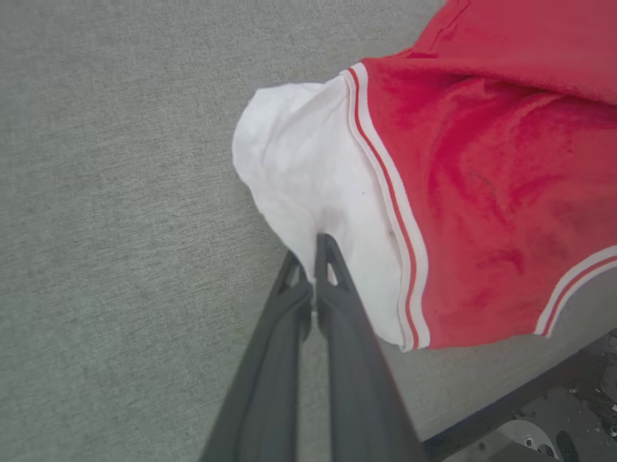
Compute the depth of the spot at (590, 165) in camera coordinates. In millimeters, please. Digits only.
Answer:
208
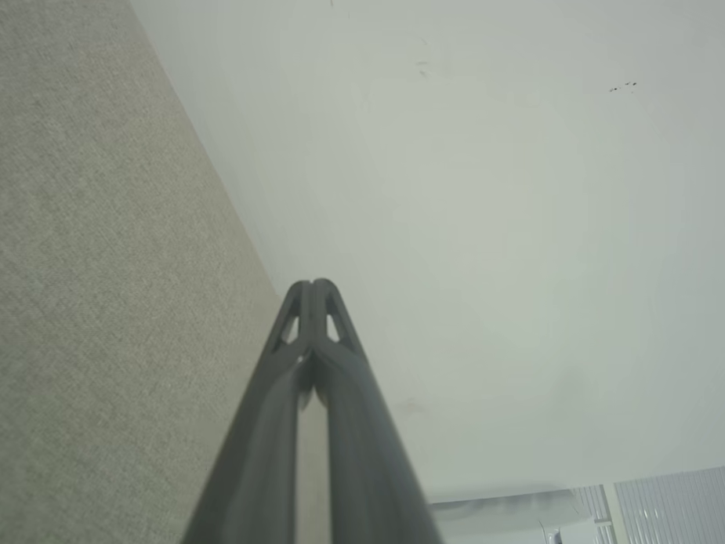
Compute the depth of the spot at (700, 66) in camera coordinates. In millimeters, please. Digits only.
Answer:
519
